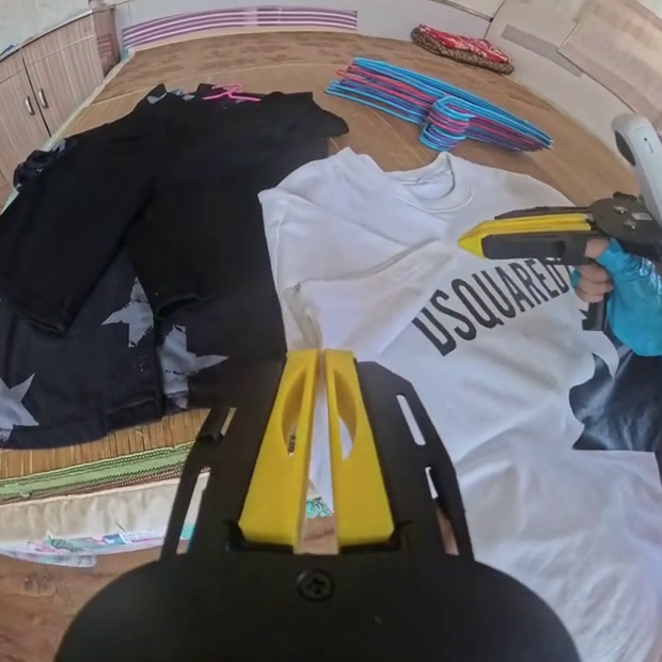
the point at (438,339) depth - 26.4 cm
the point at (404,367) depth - 24.5 cm
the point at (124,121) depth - 43.5 cm
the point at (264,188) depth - 34.7 cm
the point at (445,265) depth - 31.7 cm
